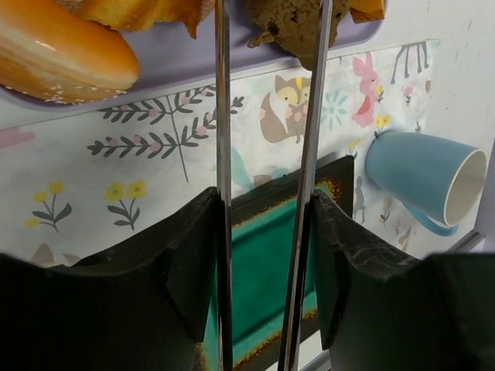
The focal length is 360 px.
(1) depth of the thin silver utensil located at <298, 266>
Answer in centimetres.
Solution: It's roughly 13.3 cm from the lens.
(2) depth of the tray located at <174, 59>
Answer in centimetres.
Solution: It's roughly 23.0 cm from the lens.
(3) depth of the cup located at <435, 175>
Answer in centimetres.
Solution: It's roughly 33.7 cm from the lens.
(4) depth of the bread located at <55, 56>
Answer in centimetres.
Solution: It's roughly 14.6 cm from the lens.
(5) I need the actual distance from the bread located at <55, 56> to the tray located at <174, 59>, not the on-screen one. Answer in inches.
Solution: Straight line: 3.5 in.
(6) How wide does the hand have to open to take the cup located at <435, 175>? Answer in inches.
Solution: Roughly 3.1 in.
